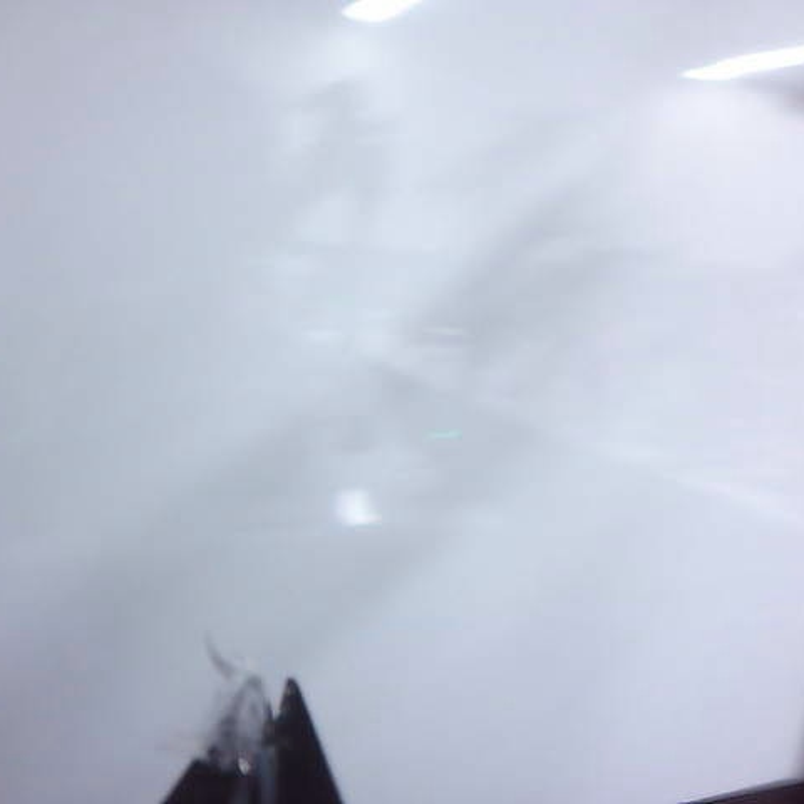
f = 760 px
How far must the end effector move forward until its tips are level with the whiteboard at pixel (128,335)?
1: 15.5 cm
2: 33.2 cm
2
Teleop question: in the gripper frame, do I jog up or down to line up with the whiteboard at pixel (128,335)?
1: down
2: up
1
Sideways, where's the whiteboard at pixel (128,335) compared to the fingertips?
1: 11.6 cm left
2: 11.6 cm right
1
